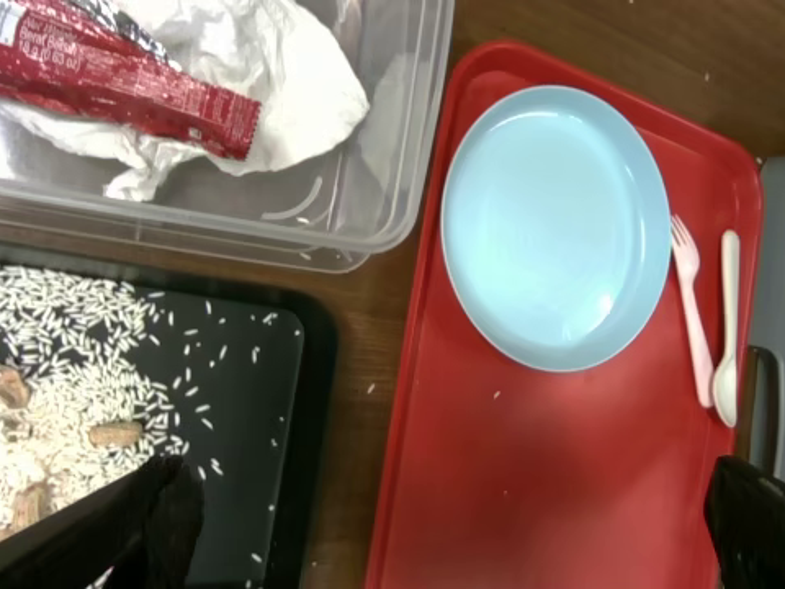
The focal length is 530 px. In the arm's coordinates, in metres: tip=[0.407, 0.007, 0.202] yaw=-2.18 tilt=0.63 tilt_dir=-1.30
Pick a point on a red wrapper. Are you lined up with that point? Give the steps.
Red wrapper: at (22, 49)
Where the gripper would land if lowered vertically: (286, 361)
Gap right in the image: about -0.106 m
Gap up in the image: about 0.128 m
Image right, in the arm's axes = (cos(yaw), sin(yaw)) = (cos(-2.18), sin(-2.18)) = (-0.572, -0.820)
Image up, in the arm's axes = (-sin(yaw), cos(yaw)) = (0.820, -0.572)
Move = gap right * image right + gap up * image up = -0.106 * (-0.572, -0.820) + 0.128 * (0.820, -0.572) = (0.166, 0.014) m
New position = tip + move = (0.407, 0.007) + (0.166, 0.014) = (0.573, 0.021) m
Distance to move = sqrt(0.166^2 + 0.014^2) = 0.167 m
Lined up (within 0.02 m)? 0.167 >= 0.02, so no
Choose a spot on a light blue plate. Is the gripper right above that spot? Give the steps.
Light blue plate: at (556, 218)
Where the gripper would land if lowered vertically: (286, 361)
Gap right in the image: about 0.178 m
Gap up in the image: about 0.091 m
Image right, in the arm's axes = (cos(yaw), sin(yaw)) = (cos(-2.18), sin(-2.18)) = (-0.572, -0.820)
Image up, in the arm's axes = (-sin(yaw), cos(yaw)) = (0.820, -0.572)
Move = gap right * image right + gap up * image up = 0.178 * (-0.572, -0.820) + 0.091 * (0.820, -0.572) = (-0.027, -0.198) m
New position = tip + move = (0.407, 0.007) + (-0.027, -0.198) = (0.380, -0.191) m
Distance to move = sqrt((-0.027)^2 + (-0.198)^2) = 0.200 m
Lined up (within 0.02 m)? 0.200 >= 0.02, so no
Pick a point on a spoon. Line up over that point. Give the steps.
Spoon: at (723, 383)
Where the gripper would land if lowered vertically: (286, 361)
Gap right in the image: about 0.333 m
Gap up in the image: about -0.028 m
Image right, in the arm's axes = (cos(yaw), sin(yaw)) = (cos(-2.18), sin(-2.18)) = (-0.572, -0.820)
Image up, in the arm's axes = (-sin(yaw), cos(yaw)) = (0.820, -0.572)
Move = gap right * image right + gap up * image up = 0.333 * (-0.572, -0.820) + (-0.028) * (0.820, -0.572) = (-0.213, -0.257) m
New position = tip + move = (0.407, 0.007) + (-0.213, -0.257) = (0.194, -0.250) m
Distance to move = sqrt((-0.213)^2 + (-0.257)^2) = 0.334 m
Lined up already (within 0.02 m)? 0.334 >= 0.02, so no
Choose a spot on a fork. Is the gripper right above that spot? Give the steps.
Fork: at (684, 246)
Where the gripper would land if lowered vertically: (286, 361)
Gap right in the image: about 0.293 m
Gap up in the image: about 0.079 m
Image right, in the arm's axes = (cos(yaw), sin(yaw)) = (cos(-2.18), sin(-2.18)) = (-0.572, -0.820)
Image up, in the arm's axes = (-sin(yaw), cos(yaw)) = (0.820, -0.572)
Move = gap right * image right + gap up * image up = 0.293 * (-0.572, -0.820) + 0.079 * (0.820, -0.572) = (-0.103, -0.285) m
New position = tip + move = (0.407, 0.007) + (-0.103, -0.285) = (0.304, -0.278) m
Distance to move = sqrt((-0.103)^2 + (-0.285)^2) = 0.303 m
Lined up (within 0.02 m)? 0.303 >= 0.02, so no
